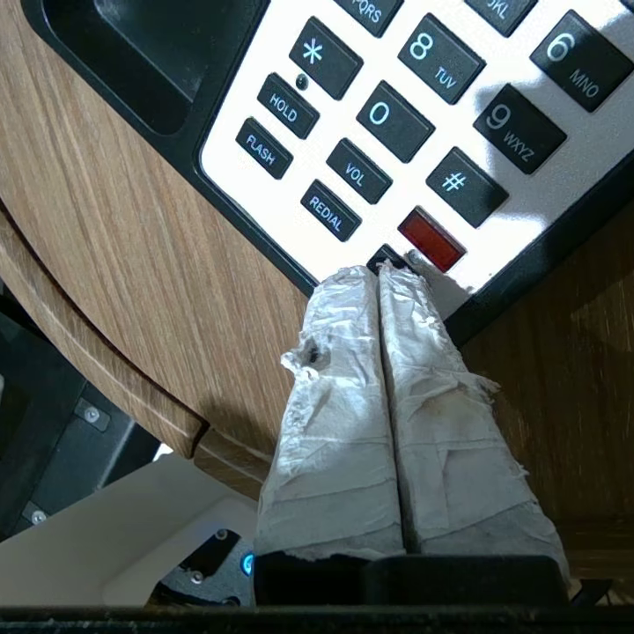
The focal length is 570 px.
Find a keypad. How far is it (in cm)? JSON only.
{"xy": [438, 55], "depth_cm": 10.8}
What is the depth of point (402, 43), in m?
0.111
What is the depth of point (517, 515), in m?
0.074
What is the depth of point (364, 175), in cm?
12.8
